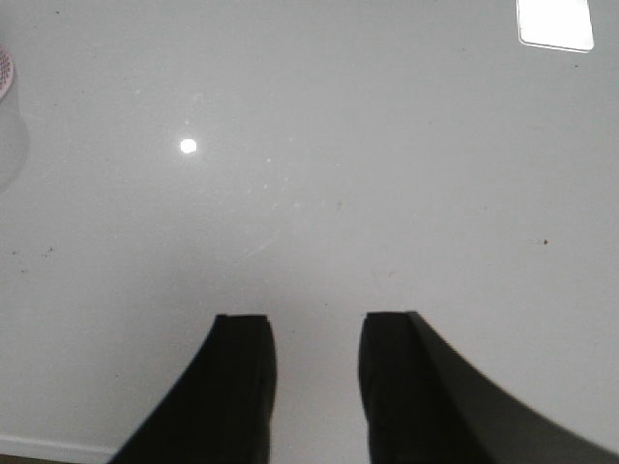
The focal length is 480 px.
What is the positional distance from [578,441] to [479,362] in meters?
0.265

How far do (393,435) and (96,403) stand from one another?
26.7cm

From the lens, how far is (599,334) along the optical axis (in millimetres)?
323

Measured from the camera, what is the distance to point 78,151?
35.7cm

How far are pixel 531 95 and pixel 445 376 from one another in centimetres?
38.3

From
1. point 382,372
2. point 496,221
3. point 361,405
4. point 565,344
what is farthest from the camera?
point 496,221

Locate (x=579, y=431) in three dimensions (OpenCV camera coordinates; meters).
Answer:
(0.169, 0.131, 0.297)

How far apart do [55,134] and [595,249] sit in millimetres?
407

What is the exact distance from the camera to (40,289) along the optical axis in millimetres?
316

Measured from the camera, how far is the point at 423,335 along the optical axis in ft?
0.308

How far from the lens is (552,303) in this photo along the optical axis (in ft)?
1.082

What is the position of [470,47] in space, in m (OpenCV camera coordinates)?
(0.143, -0.150, 0.417)

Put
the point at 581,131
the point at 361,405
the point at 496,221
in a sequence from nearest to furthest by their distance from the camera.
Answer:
the point at 361,405
the point at 496,221
the point at 581,131

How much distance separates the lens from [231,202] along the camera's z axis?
1.139 feet

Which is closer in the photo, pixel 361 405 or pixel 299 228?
pixel 361 405

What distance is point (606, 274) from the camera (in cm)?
34.0

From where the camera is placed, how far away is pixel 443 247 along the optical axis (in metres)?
0.342

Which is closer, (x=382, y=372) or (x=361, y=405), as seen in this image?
(x=382, y=372)

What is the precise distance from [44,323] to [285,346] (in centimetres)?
15.5

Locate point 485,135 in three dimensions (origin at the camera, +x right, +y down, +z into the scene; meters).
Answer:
(0.142, -0.068, 0.381)

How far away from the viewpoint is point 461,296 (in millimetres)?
328

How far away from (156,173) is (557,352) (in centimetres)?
30.4

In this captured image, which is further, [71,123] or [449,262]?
[71,123]
